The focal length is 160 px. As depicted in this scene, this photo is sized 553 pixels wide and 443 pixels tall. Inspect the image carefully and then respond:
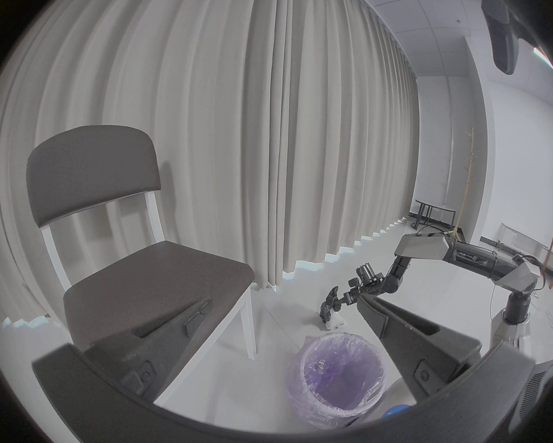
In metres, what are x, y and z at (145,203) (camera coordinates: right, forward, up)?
(-0.491, 0.480, 0.068)

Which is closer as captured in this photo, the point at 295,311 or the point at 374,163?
the point at 295,311

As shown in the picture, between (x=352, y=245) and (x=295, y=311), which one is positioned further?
(x=352, y=245)

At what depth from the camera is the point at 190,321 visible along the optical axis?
2.70 inches

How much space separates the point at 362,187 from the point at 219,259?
1175 mm

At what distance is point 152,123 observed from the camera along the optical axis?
44.3cm

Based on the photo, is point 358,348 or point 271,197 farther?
point 271,197

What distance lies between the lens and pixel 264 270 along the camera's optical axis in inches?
32.45

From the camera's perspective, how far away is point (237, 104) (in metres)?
0.512

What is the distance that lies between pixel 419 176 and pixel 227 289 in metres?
3.434

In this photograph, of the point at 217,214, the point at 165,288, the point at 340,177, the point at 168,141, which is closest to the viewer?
the point at 165,288

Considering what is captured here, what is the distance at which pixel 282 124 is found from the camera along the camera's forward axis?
627 mm

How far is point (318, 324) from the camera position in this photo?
2.125 ft

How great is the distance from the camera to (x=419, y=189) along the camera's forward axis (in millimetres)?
2202

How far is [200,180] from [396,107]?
85.06 inches

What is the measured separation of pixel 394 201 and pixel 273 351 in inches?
85.65

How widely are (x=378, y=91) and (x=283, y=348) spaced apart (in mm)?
2012

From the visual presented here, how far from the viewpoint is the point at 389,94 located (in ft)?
3.783

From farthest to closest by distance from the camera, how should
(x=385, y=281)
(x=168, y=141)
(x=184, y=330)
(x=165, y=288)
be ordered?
1. (x=168, y=141)
2. (x=385, y=281)
3. (x=165, y=288)
4. (x=184, y=330)

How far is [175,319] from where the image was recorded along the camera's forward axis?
0.200 ft

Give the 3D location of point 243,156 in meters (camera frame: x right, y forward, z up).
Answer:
(-0.148, 0.671, 0.291)

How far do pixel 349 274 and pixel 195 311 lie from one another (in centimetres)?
113.8

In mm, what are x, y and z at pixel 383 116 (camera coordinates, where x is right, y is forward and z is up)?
(1034, 1150, 1018)
